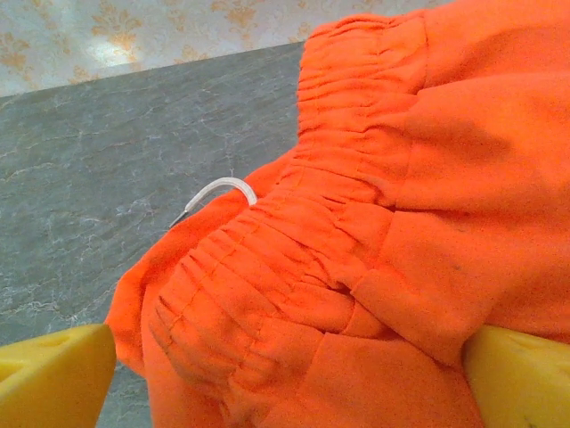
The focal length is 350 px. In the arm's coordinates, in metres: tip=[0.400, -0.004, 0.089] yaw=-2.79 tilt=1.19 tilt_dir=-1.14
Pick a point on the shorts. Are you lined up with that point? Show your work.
Shorts: at (356, 250)
Spot straight below the gripper: (290, 342)
Error right in the picture: about 0.020 m
Error up in the picture: about 0.020 m
Picture right, in the arm's axes = (cos(yaw), sin(yaw)) = (cos(-2.79), sin(-2.79)) = (-0.939, -0.344)
Picture up, in the arm's axes = (-sin(yaw), cos(yaw)) = (0.344, -0.939)
Move = error right * picture right + error up * picture up = 0.020 * (-0.939, -0.344) + 0.020 * (0.344, -0.939) = (-0.012, -0.026) m
New position = tip + move = (0.400, -0.004) + (-0.012, -0.026) = (0.388, -0.030) m
Distance to move = sqrt((-0.012)^2 + (-0.026)^2) = 0.029 m
Lined up (within 0.02 m)? 0.029 >= 0.02, so no
